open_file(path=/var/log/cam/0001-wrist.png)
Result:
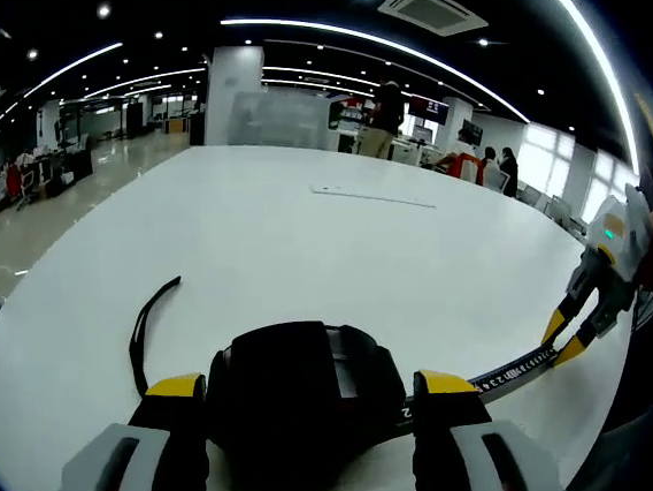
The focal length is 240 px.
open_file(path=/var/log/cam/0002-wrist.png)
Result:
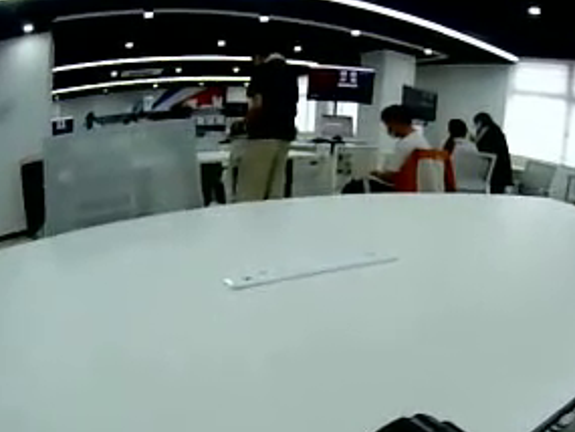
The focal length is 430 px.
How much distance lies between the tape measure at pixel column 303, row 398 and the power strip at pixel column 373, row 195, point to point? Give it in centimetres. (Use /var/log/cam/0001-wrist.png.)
They're about 50.0 centimeters apart.
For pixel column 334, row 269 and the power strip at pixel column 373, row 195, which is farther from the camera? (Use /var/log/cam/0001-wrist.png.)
The farther one is the power strip at pixel column 373, row 195.
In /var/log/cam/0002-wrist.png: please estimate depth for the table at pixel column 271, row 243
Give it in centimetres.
Estimated at 80.3 centimeters.
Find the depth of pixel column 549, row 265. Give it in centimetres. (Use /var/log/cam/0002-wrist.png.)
Roughly 71.0 centimeters.
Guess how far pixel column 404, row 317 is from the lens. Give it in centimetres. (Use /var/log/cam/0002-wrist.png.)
Its depth is about 48.5 centimeters.
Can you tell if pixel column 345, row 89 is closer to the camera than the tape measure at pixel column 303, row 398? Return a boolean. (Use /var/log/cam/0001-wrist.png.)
False
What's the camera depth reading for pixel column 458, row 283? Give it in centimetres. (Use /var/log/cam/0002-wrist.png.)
I'd say 59.8 centimeters.
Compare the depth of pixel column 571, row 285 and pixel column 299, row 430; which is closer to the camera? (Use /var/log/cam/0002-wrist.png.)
The closer one is pixel column 299, row 430.
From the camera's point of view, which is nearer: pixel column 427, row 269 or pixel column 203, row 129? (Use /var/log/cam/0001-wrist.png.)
The closer one is pixel column 427, row 269.
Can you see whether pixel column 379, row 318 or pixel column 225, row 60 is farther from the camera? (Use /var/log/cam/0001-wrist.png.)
Looks like pixel column 225, row 60.
